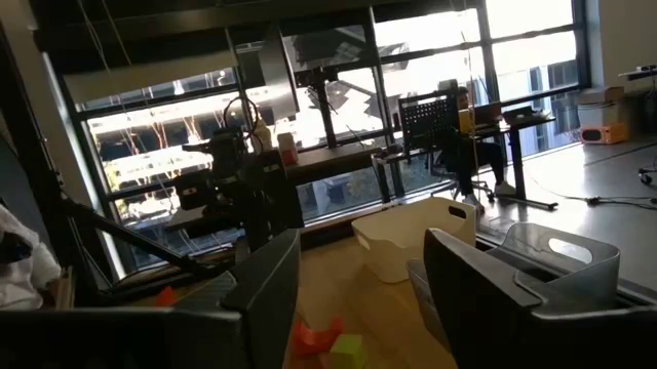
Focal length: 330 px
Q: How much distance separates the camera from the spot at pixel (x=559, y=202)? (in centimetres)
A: 313.2 centimetres
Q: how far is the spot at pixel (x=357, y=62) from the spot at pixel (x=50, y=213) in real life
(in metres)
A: 3.312 metres
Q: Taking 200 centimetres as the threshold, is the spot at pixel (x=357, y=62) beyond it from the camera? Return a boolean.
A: true
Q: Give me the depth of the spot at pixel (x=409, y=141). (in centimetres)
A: 250.0 centimetres
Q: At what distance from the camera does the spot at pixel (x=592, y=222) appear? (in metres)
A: 2.623 metres
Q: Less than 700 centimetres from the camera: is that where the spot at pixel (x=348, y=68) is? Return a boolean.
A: true
